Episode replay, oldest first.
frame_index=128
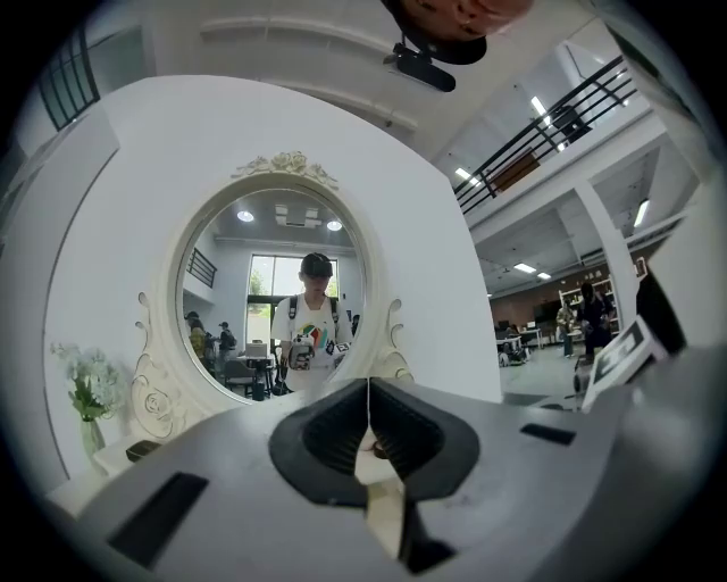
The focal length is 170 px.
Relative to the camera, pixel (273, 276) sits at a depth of 38 centimetres.
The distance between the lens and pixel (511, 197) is 174 centimetres.
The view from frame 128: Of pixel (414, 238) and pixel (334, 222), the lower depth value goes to pixel (334, 222).
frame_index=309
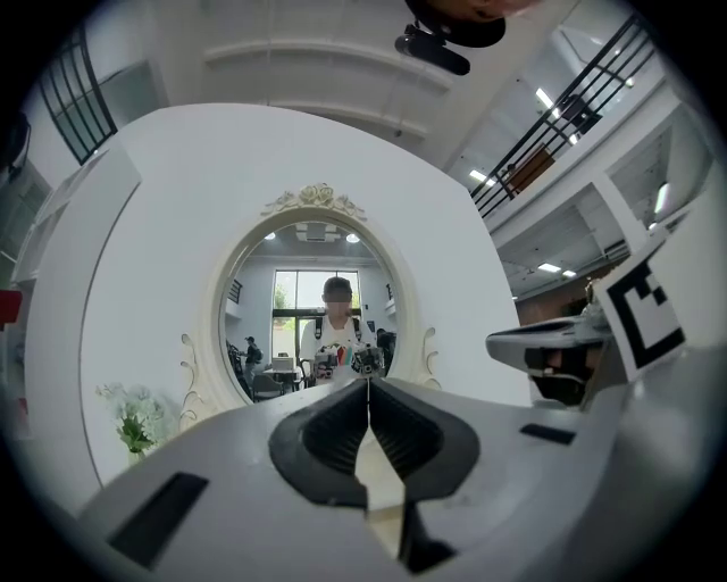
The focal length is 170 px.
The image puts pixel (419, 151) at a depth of 355 centimetres.
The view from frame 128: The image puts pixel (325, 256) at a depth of 44 centimetres.
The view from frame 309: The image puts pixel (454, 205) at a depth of 76 centimetres.
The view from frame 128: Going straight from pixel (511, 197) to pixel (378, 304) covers 273 centimetres.
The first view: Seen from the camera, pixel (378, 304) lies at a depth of 41 centimetres.
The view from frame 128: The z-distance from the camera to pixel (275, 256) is 40 centimetres.
